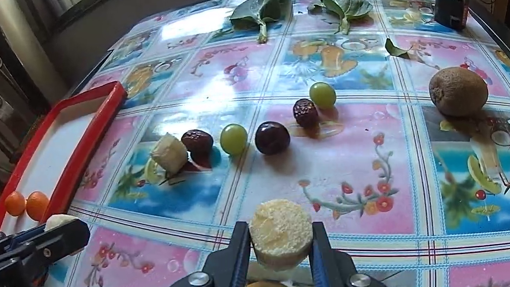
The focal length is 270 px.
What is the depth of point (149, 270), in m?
0.173
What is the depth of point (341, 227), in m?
0.168
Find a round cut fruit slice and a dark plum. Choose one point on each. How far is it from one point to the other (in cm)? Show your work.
Round cut fruit slice: at (281, 236), depth ≈ 10.9 cm
Dark plum: at (272, 137), depth ≈ 20.4 cm
Offset across the image ≈ 5.1 cm
Depth offset = 20.4 - 10.9 = 9.5 cm
Total distance = √(offset across the image² + depth offset²) = √(5.1² + 9.5²) = 10.8 cm
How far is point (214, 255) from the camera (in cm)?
9.1
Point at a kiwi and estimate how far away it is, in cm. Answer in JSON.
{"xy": [458, 93], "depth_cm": 17.6}
